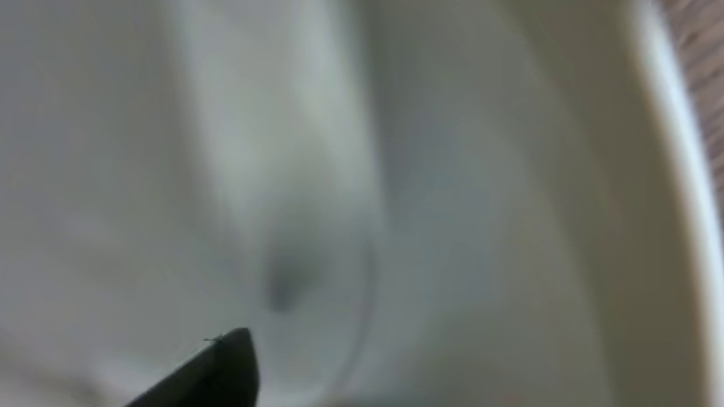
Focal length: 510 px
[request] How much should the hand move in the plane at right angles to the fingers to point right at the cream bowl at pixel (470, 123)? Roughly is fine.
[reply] 9 millimeters to the right and 42 millimeters up should do it.
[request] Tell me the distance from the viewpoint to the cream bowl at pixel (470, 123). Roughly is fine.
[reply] It's 86 millimeters away.
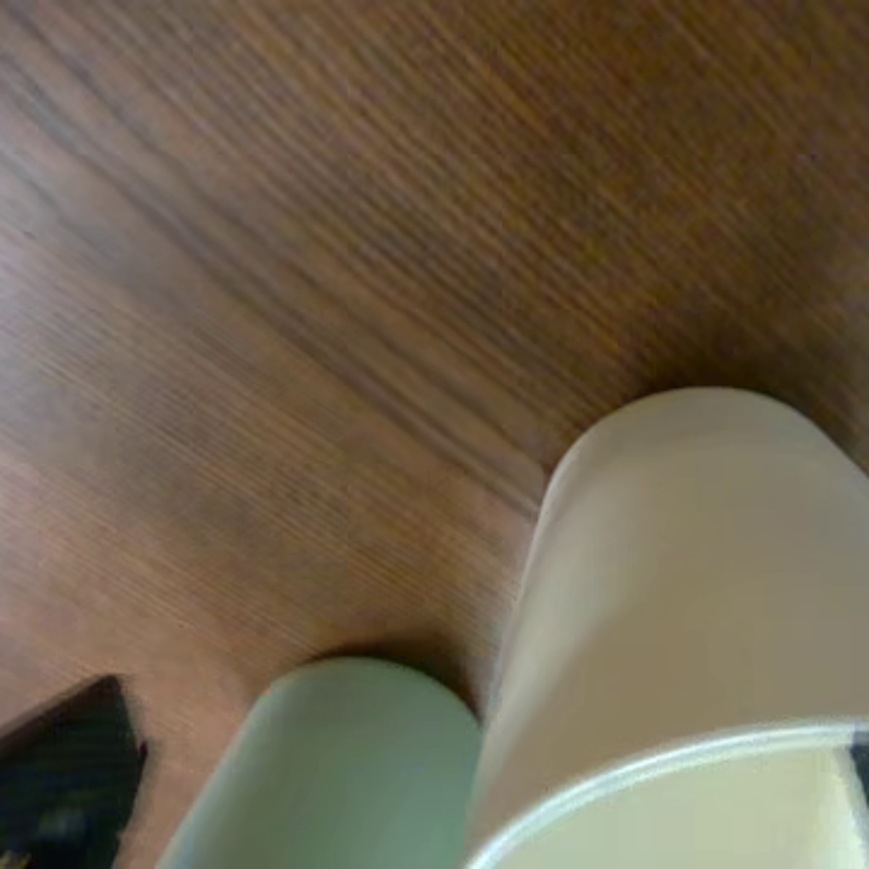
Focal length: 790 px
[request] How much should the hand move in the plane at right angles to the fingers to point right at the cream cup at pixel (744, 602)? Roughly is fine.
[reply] 26 millimeters to the right and 20 millimeters up should do it.
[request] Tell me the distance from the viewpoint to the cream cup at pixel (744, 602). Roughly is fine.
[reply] It's 83 millimeters away.
